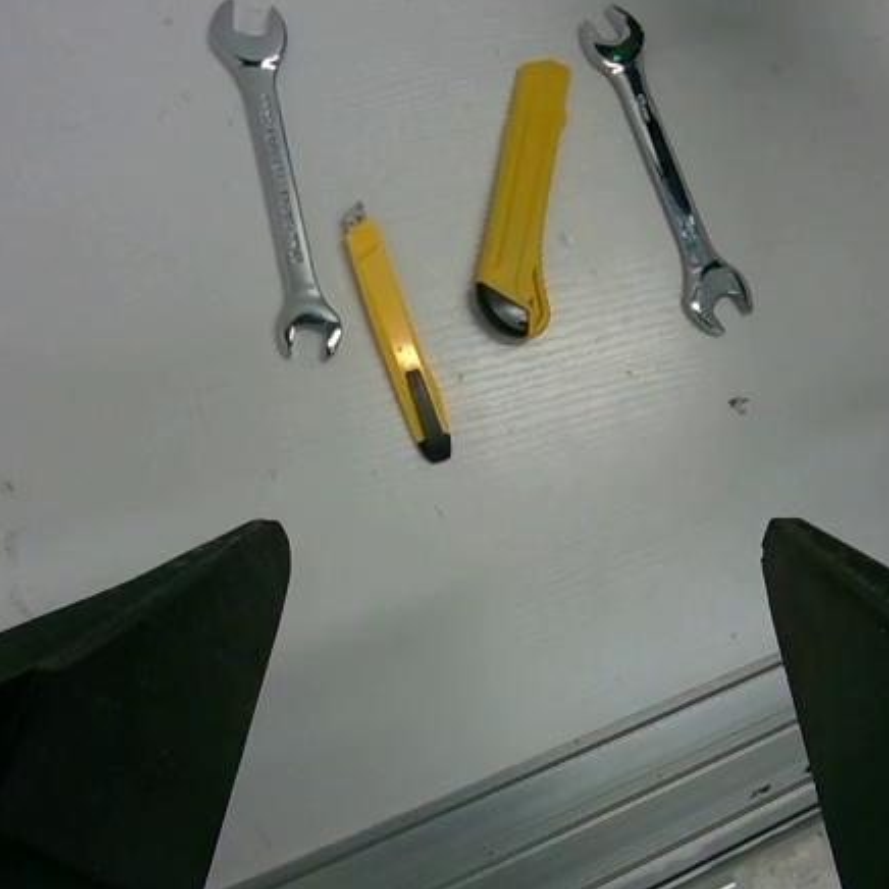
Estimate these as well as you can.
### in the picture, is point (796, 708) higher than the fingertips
No.

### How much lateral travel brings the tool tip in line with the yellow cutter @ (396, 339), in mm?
Close to 57 mm left.

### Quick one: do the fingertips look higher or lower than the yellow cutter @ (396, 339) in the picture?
The fingertips are lower in the picture.

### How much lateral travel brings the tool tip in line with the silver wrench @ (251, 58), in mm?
Close to 114 mm left.

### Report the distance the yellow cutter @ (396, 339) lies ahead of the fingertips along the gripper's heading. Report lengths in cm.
Something like 15.3 cm.

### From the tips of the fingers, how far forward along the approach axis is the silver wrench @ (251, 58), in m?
0.238 m from the fingertips.

